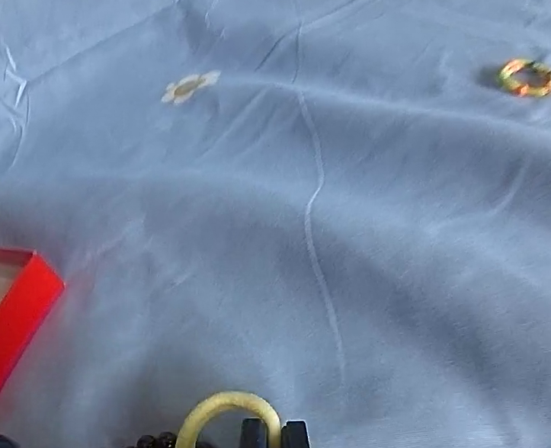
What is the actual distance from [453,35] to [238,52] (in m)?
0.151

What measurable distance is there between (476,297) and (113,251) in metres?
0.169

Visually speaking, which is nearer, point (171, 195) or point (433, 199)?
point (433, 199)

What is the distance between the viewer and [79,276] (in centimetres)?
23.0

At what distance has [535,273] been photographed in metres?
0.123

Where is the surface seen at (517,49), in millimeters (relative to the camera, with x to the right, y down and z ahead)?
(136, -106, 231)

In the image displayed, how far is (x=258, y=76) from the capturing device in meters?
0.301

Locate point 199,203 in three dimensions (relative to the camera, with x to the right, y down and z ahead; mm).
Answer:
(-33, -10, 204)

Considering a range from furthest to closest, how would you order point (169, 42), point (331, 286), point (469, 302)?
point (169, 42) → point (331, 286) → point (469, 302)

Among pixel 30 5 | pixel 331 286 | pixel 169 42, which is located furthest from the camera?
pixel 30 5

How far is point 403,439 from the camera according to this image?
4.47 inches

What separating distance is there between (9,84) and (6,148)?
70mm

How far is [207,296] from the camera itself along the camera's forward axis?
0.178m

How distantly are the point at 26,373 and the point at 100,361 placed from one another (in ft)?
0.168

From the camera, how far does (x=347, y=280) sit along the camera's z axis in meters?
0.150

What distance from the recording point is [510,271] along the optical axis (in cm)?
12.7

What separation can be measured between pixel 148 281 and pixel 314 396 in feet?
0.322

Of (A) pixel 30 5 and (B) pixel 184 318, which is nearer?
(B) pixel 184 318

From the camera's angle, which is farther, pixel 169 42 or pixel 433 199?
pixel 169 42

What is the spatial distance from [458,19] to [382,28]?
5.1 cm

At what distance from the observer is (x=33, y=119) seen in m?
0.416

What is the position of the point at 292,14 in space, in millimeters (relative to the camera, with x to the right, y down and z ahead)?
(13, -158, 325)

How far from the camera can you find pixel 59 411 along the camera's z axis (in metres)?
0.170
